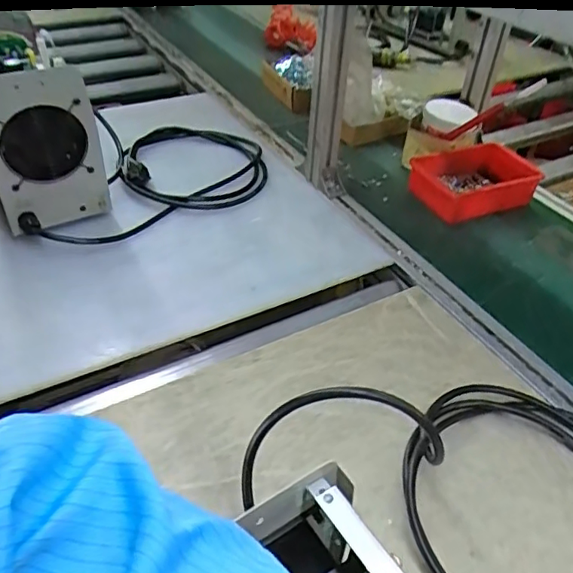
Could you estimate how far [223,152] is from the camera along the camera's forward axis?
42.21 inches

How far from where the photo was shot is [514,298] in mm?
758

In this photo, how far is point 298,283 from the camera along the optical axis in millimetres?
769

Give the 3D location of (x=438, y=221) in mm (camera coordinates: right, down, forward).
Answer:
(250, -107, 903)

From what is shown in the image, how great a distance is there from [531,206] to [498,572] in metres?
0.626

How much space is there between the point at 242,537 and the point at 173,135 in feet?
3.029

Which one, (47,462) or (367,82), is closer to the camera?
(47,462)

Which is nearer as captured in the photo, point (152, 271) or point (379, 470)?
point (379, 470)

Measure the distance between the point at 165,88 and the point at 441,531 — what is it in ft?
3.508

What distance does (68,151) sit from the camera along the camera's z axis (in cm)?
83.2

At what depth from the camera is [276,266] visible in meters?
0.777

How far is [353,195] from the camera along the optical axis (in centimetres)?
94.5

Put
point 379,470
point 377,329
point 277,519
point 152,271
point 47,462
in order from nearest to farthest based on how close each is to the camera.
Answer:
point 47,462 < point 277,519 < point 379,470 < point 377,329 < point 152,271

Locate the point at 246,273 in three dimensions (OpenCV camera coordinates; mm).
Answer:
(-56, -19, 780)

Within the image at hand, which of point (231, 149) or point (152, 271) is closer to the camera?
point (152, 271)

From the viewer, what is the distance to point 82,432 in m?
0.210

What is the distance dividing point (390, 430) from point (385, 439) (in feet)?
0.042

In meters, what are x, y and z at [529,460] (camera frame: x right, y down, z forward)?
(0.255, 0.182, 0.576)

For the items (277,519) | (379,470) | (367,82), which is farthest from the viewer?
(367,82)

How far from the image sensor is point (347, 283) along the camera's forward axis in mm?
781

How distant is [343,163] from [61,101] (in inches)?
18.87

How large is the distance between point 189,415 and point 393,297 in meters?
0.325

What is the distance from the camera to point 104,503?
190 millimetres
